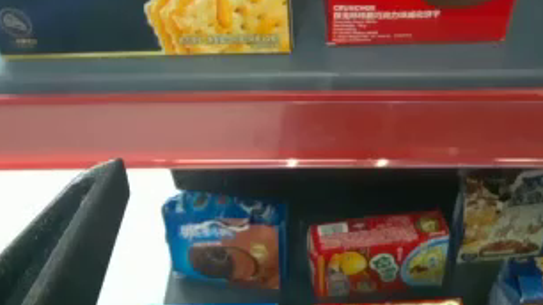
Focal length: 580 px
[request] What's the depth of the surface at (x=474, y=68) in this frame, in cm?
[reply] It's roughly 26.1 centimetres from the lens.
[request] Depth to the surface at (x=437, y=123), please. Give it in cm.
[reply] 26.7 centimetres from the camera.
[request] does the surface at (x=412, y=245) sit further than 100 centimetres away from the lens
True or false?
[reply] False
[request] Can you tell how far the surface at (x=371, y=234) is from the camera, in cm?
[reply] Close to 58.6 centimetres.
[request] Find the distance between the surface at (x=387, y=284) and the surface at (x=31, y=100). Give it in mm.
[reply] Approximately 435 millimetres.
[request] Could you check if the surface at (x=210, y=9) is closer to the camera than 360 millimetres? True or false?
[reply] True
